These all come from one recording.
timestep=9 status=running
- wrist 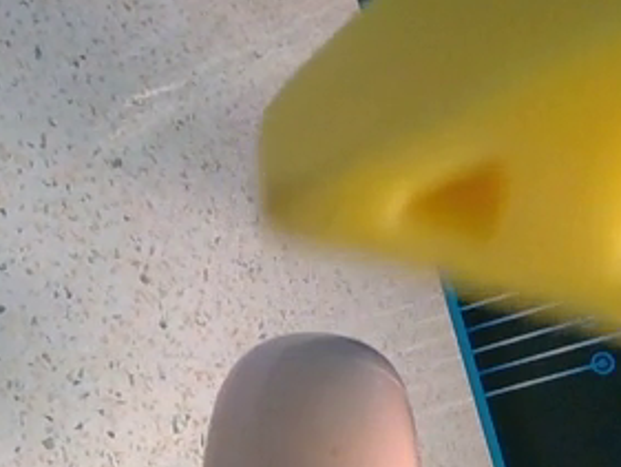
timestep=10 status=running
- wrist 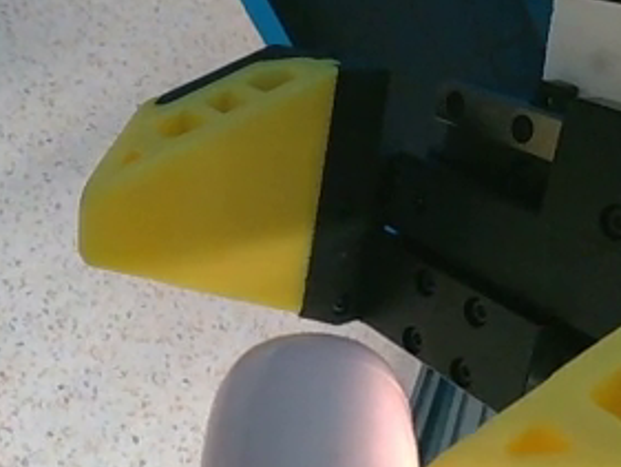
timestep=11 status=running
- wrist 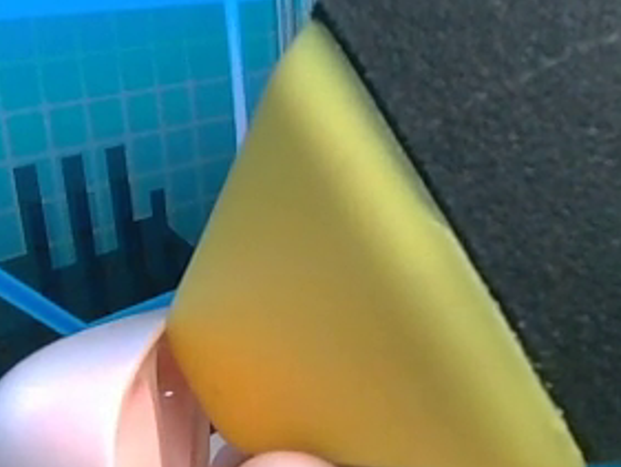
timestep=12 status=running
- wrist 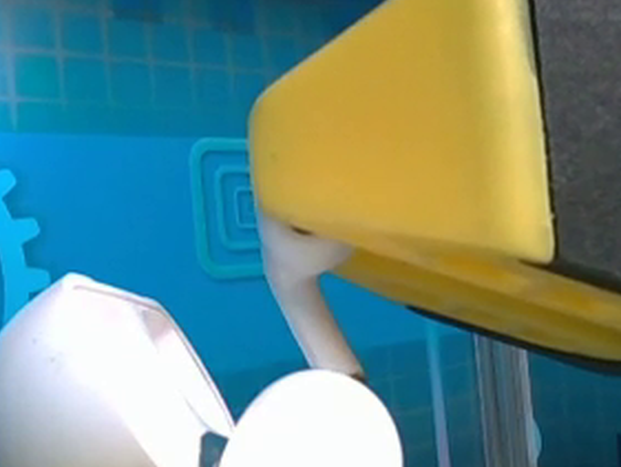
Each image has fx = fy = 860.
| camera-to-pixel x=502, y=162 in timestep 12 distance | 85 mm |
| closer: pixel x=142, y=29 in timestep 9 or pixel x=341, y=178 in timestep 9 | Pixel x=341, y=178 in timestep 9 |
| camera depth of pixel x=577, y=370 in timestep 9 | 677 mm |
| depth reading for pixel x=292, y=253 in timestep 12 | 109 mm |
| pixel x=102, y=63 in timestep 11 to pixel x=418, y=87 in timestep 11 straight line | 672 mm |
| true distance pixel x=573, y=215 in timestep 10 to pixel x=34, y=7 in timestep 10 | 339 mm |
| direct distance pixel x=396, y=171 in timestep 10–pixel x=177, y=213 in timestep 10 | 58 mm |
